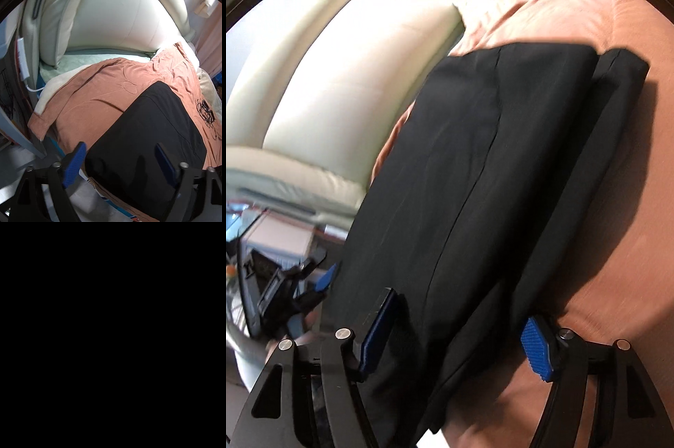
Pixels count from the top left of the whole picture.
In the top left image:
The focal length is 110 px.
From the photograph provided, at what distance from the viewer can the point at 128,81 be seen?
324 mm

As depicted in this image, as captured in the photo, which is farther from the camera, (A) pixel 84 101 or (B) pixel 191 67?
(B) pixel 191 67

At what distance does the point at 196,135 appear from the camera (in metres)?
0.24

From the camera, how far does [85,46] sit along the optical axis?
0.32 m

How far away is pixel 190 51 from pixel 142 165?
1.15 m

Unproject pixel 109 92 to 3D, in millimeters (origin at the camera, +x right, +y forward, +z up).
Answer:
(-4, 257, 45)

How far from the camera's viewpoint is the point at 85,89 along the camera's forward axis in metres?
0.23

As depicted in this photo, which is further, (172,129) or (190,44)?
(190,44)

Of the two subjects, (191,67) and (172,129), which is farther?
(191,67)

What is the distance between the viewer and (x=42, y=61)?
228 millimetres

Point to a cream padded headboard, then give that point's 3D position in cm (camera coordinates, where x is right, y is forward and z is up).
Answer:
(120,25), at (2.7, 29.2, 31.7)

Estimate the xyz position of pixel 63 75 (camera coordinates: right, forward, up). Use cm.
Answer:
(-10.9, 21.3, 8.2)

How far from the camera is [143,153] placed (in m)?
0.15

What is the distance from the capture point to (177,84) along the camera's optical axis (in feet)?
1.71

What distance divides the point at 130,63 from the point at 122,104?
25.3 centimetres

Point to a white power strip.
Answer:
[23,58]

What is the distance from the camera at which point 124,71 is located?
0.35 metres

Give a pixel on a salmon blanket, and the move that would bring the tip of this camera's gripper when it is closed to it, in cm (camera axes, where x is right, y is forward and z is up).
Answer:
[94,95], offset (-4.7, 10.7, 7.5)

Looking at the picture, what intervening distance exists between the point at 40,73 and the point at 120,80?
0.23m

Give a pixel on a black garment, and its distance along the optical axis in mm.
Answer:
(145, 136), 173 mm

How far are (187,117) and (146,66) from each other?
1.079 feet
